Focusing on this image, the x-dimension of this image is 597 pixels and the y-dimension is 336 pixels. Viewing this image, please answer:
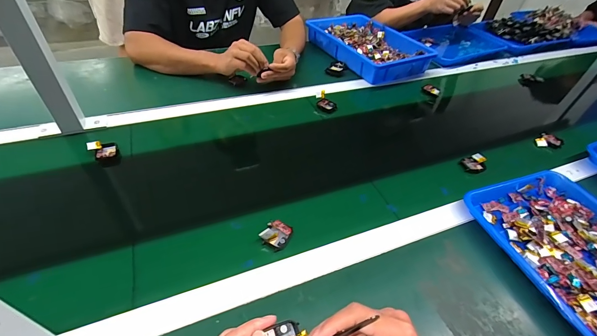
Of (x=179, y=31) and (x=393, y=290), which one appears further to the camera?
(x=179, y=31)

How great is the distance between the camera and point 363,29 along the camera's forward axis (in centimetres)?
102.1

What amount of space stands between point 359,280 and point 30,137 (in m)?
0.652

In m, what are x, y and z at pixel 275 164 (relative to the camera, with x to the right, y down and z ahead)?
(-0.090, -0.015, 1.158)

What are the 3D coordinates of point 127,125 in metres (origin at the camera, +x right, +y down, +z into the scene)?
(-0.356, -0.090, 0.614)

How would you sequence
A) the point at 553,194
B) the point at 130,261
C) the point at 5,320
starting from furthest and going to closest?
the point at 553,194, the point at 130,261, the point at 5,320

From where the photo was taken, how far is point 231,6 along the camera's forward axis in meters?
0.894

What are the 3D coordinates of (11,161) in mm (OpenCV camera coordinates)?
(-555, -12, 567)

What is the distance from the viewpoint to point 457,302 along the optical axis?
40.9cm

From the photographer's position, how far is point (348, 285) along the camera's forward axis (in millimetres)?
410

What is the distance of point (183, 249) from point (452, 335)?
38.1cm

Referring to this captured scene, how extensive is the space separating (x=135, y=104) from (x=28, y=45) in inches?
14.63

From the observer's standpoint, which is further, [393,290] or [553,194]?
[553,194]

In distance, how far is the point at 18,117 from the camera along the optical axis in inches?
25.53

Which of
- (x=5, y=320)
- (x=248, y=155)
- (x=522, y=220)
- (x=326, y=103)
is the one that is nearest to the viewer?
(x=5, y=320)

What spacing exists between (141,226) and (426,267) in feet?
2.583

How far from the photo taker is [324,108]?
709 mm

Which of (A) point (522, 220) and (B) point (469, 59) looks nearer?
(A) point (522, 220)

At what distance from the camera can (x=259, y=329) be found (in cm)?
29.8

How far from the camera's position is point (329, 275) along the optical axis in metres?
0.421

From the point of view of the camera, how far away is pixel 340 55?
2.888ft

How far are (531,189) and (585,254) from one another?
0.422 feet

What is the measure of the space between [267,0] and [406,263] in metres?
0.866
